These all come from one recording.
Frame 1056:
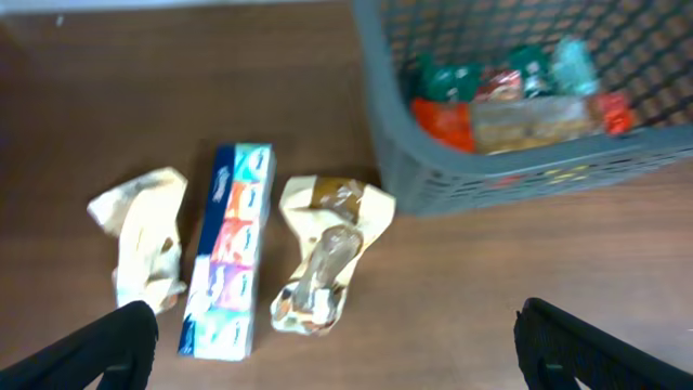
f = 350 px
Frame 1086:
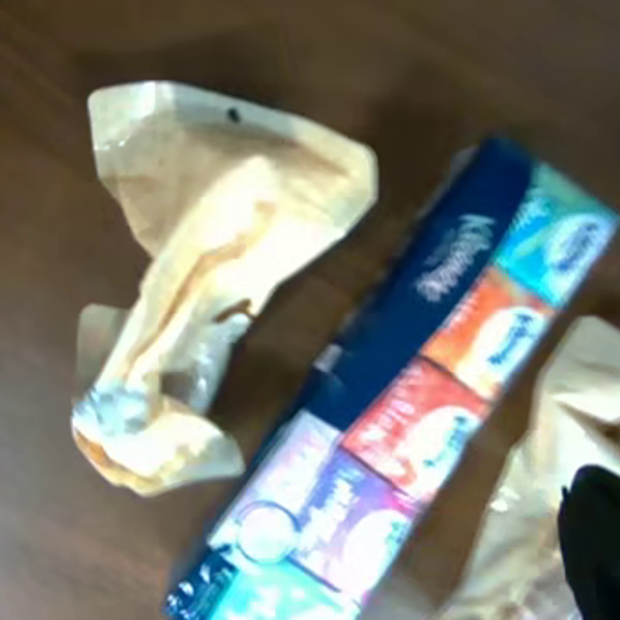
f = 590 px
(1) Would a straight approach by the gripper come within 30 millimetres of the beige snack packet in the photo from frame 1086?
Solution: Yes
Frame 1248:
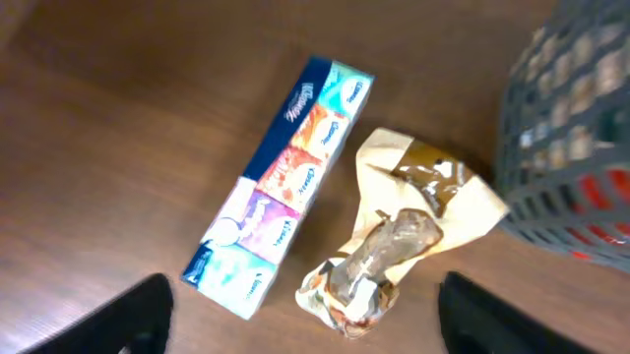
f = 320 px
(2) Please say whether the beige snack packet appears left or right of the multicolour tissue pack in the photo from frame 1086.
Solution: Left
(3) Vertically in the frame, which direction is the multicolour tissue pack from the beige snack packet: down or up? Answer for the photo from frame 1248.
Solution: Down
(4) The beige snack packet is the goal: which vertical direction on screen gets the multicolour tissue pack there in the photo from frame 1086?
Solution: Up
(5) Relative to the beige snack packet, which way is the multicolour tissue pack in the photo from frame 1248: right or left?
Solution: Left
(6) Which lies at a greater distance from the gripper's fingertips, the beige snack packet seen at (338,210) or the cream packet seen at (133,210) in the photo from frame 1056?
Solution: The cream packet
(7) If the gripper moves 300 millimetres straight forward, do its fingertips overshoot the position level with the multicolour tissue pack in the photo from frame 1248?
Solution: Yes
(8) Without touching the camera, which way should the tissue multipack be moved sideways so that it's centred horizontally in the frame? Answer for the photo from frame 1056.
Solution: Right
